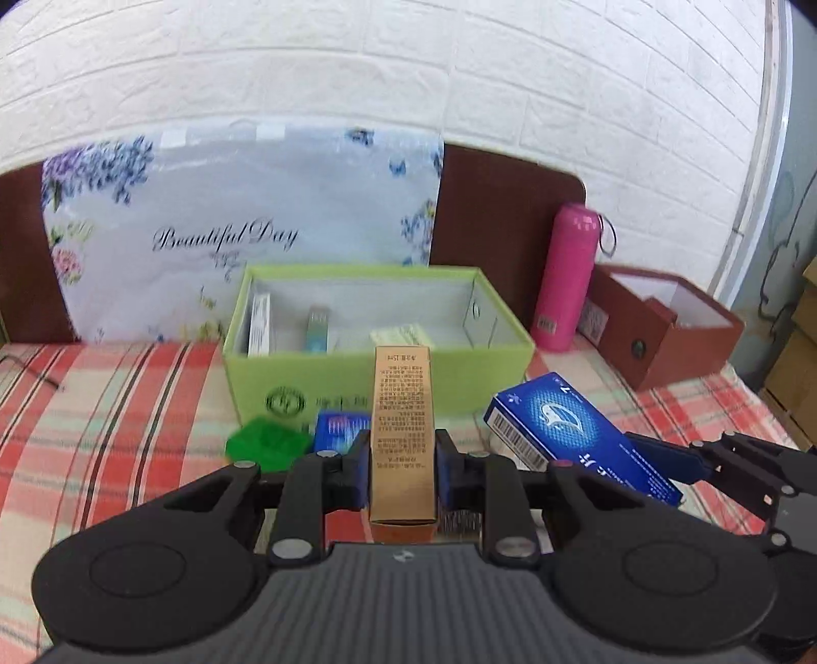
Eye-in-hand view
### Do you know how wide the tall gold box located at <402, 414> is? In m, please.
0.023 meters

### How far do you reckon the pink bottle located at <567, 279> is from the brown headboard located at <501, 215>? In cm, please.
11.7 centimeters

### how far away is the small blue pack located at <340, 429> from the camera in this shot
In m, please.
0.278 meters

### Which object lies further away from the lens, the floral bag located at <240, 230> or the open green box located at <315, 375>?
the floral bag

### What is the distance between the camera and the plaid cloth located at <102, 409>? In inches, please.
12.0 inches

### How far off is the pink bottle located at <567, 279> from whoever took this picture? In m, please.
0.447 meters

